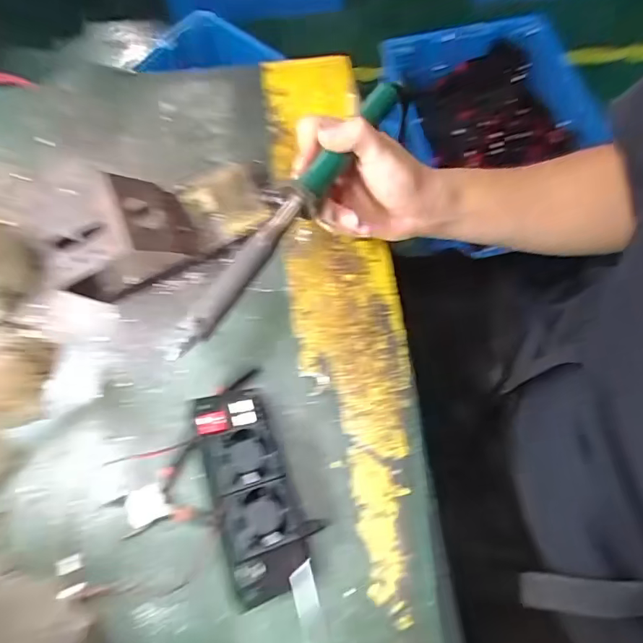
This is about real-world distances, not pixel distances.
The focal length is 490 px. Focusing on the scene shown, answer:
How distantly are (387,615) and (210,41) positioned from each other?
44.57 inches

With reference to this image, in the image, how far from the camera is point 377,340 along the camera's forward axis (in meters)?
0.407

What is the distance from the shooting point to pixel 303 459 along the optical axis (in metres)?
0.372

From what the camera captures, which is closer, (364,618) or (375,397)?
(364,618)

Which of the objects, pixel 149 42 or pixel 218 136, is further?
pixel 149 42

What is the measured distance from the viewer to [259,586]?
320mm

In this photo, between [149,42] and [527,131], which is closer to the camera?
[527,131]

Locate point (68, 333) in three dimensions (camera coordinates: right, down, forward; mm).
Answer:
(-211, 10, 408)

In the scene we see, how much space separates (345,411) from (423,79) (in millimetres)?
1035

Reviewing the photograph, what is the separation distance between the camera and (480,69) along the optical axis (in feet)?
3.799

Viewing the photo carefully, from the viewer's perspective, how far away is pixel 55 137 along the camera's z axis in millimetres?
477

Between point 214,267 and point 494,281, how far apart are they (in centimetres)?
31.9

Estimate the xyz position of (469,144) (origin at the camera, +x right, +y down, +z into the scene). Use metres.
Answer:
(0.323, -0.384, 1.061)

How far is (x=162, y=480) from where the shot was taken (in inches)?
14.10

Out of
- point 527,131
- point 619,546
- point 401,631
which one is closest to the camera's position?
point 401,631

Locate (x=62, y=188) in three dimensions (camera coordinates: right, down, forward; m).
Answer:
(-0.245, -0.126, 0.462)

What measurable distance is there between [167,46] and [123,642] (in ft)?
3.691

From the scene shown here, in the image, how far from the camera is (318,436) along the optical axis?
0.378m

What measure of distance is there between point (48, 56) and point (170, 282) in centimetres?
140.6

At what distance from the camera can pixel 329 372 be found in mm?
399

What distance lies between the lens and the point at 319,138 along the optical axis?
352mm

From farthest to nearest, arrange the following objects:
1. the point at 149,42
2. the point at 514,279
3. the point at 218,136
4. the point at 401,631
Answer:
the point at 149,42
the point at 514,279
the point at 218,136
the point at 401,631

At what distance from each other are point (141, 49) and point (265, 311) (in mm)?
1445
